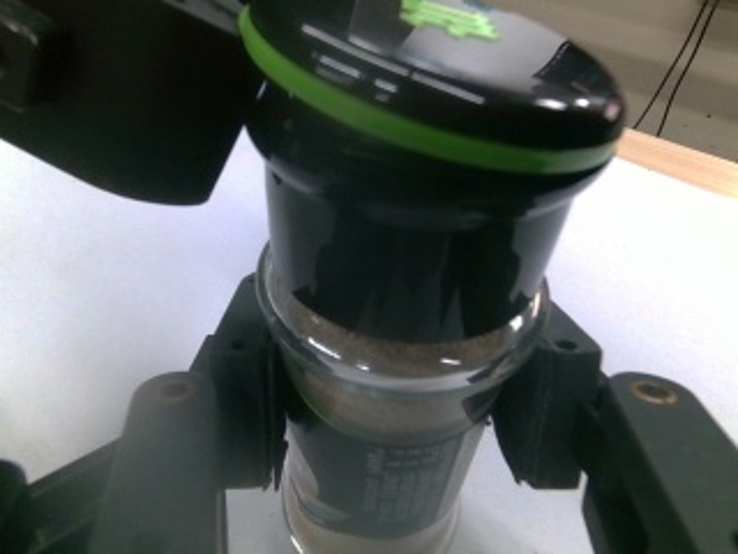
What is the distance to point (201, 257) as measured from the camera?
7.48 inches

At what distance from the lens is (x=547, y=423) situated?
0.072m

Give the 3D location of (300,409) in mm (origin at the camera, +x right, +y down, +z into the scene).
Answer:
(-9, 18, 67)

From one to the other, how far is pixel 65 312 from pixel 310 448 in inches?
5.19

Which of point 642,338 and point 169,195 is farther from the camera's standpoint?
point 642,338

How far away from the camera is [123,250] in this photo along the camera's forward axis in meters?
0.189

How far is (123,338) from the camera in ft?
0.515

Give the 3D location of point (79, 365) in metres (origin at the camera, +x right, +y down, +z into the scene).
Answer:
(-0.089, 0.027, 0.147)

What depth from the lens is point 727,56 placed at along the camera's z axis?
1.077m

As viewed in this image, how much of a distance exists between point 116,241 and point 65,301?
3.5cm

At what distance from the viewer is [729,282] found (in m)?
0.206

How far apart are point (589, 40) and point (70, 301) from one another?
1292mm

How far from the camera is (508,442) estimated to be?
81mm

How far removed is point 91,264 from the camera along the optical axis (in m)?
0.181

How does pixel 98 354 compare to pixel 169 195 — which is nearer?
pixel 169 195

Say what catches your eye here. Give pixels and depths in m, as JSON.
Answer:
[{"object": "small spice jar", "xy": [390, 382], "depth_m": 0.054}]

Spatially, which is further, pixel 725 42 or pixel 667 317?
pixel 725 42

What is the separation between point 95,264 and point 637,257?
0.706ft
